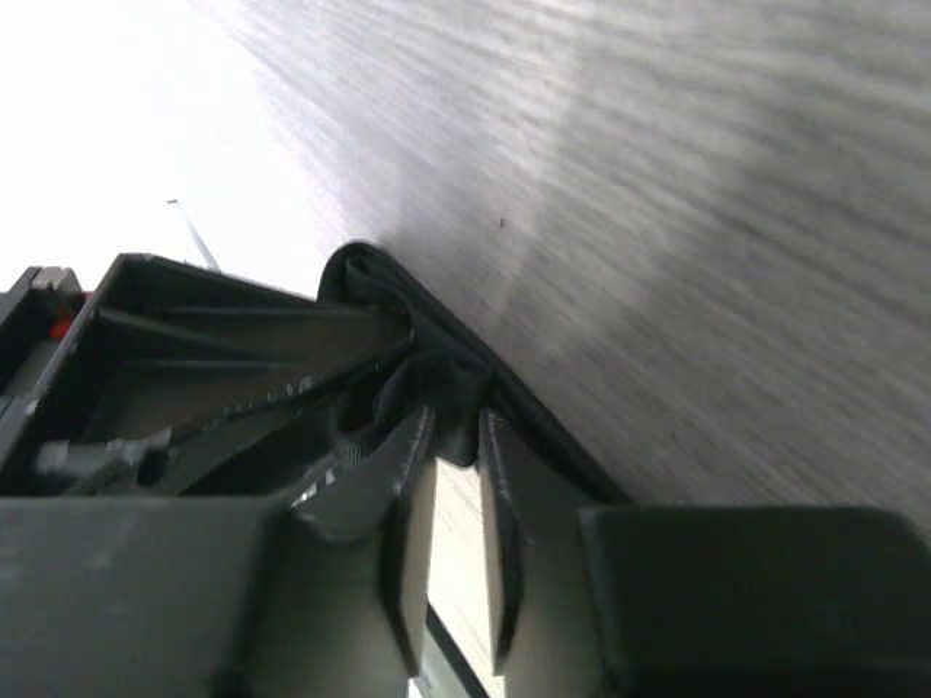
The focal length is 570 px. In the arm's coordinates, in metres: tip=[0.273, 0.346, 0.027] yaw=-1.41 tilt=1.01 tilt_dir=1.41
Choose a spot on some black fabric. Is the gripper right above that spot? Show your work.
Black fabric: at (454, 374)
Spot straight below the gripper: (457, 417)
Error right in the picture ≈ -0.004 m
Error up in the picture ≈ 0.011 m
Picture right, in the arm's axes = (cos(yaw), sin(yaw)) = (cos(-1.41), sin(-1.41)) = (0.160, -0.987)
Picture up, in the arm's axes = (-sin(yaw), cos(yaw)) = (0.987, 0.160)
Move = error right * picture right + error up * picture up = -0.004 * (0.160, -0.987) + 0.011 * (0.987, 0.160) = (0.010, 0.006) m
Goal = tip + move = (0.273, 0.346) + (0.010, 0.006) = (0.283, 0.352) m
Distance to move = sqrt(0.010^2 + 0.006^2) = 0.012 m
Lined up (within 0.02 m)? 0.012 < 0.02, so yes
